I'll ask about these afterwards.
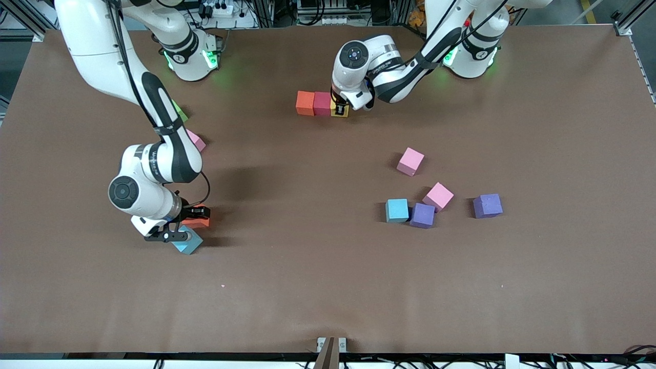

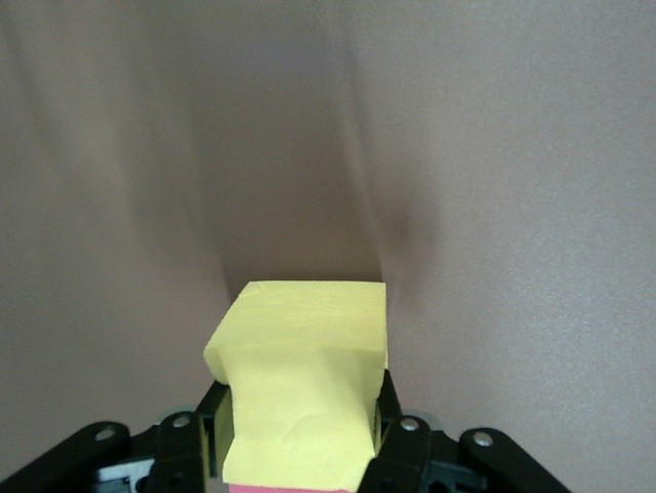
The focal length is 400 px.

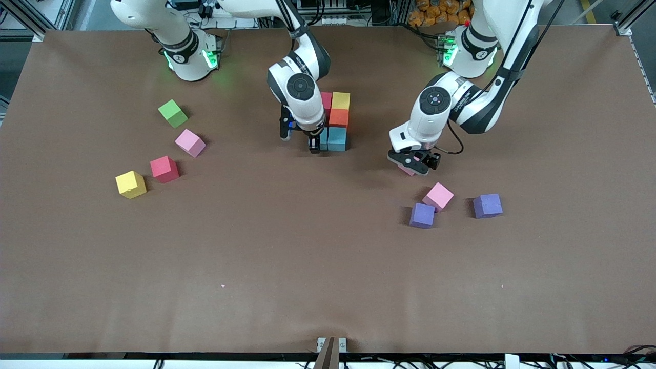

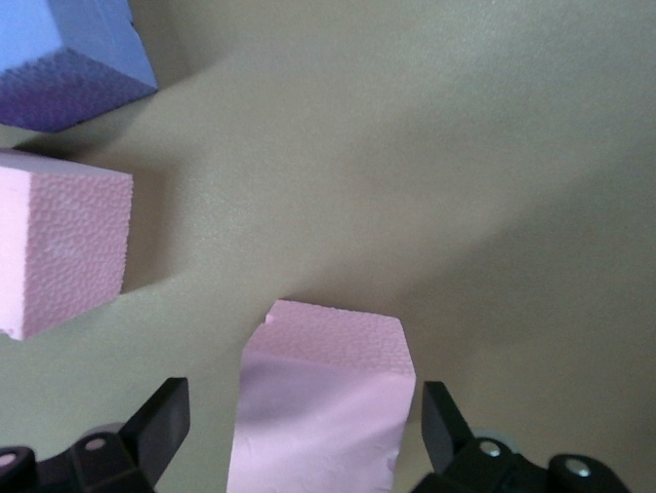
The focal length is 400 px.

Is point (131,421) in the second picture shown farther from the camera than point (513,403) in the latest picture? yes
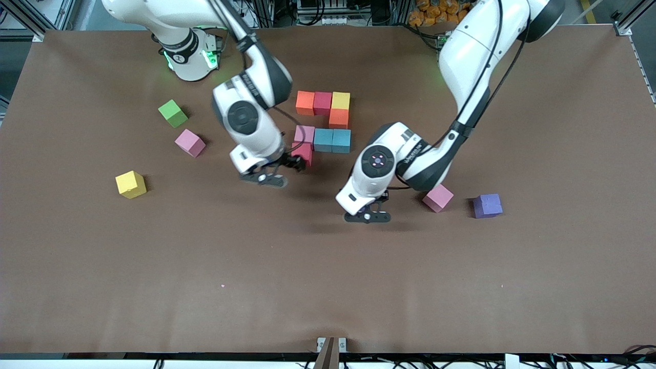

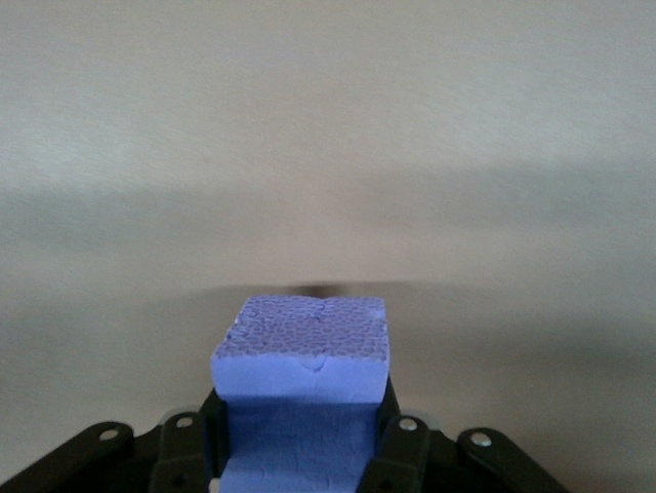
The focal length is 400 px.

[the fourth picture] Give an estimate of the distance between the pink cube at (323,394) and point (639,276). ~15.3 centimetres
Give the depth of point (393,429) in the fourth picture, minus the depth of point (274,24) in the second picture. -3.3 centimetres
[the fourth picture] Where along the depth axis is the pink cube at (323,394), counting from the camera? ~13.1 centimetres
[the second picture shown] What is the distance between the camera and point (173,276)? ~21.1 centimetres
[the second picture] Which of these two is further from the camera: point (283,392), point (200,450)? point (283,392)
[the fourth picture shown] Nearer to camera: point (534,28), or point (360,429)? point (360,429)
